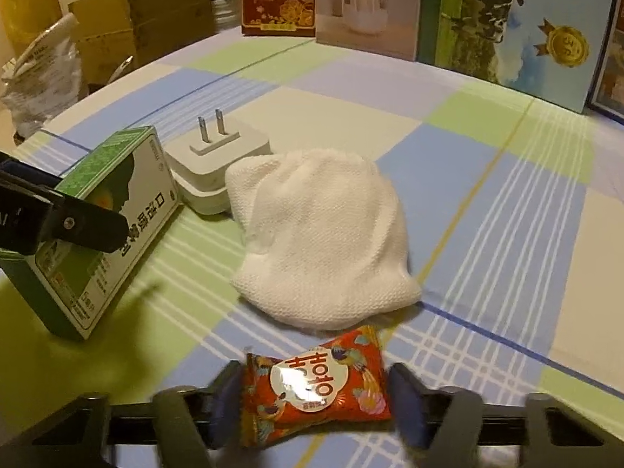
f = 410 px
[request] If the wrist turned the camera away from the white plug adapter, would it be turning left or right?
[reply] Right
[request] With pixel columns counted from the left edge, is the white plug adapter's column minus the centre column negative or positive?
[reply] Negative
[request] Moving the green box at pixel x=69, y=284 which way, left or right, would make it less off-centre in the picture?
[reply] Right
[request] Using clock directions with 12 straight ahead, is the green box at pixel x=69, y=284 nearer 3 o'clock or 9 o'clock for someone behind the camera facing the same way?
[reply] 9 o'clock
